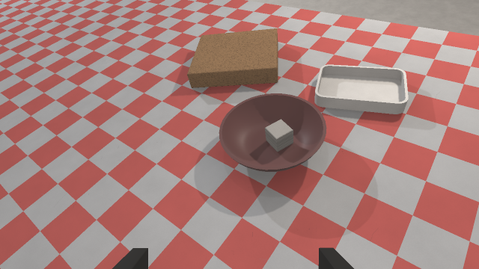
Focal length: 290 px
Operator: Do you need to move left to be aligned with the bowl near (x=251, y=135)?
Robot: No.
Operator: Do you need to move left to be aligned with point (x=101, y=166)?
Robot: Yes.
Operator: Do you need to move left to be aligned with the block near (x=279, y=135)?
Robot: No.
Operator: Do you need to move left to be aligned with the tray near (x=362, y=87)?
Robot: No.
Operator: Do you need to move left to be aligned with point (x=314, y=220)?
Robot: No.
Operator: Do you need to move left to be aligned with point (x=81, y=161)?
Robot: Yes.
